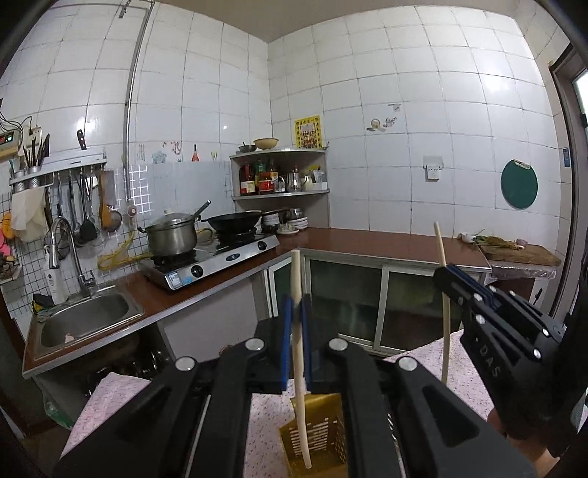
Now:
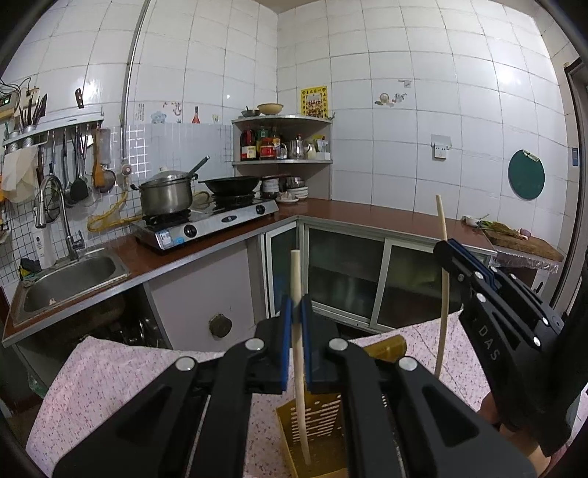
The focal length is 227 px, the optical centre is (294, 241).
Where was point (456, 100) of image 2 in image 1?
[445, 118]
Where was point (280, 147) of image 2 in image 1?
[278, 181]
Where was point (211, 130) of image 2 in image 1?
[210, 167]
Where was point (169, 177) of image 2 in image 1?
[174, 221]
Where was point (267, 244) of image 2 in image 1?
[270, 279]
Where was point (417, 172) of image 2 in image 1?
[411, 195]
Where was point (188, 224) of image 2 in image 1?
[195, 265]
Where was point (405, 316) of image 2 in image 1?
[407, 336]
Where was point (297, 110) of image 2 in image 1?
[292, 141]
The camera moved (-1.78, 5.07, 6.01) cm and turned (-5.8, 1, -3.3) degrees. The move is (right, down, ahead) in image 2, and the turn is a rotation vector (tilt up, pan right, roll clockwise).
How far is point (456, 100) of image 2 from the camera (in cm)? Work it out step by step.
In image 1: (445, 118)
Lens distortion: too large to triangulate
Estimated depth ≈ 100.2 cm
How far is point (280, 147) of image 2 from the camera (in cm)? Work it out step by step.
In image 1: (278, 181)
Lens distortion: small
Corrected for the turn = (278, 181) rotated by (5.8, -1, 3.3) degrees = (278, 155)
Parallax in y = 155 − 147 = 8 px, too small to triangulate
Estimated depth ≈ 156.6 cm
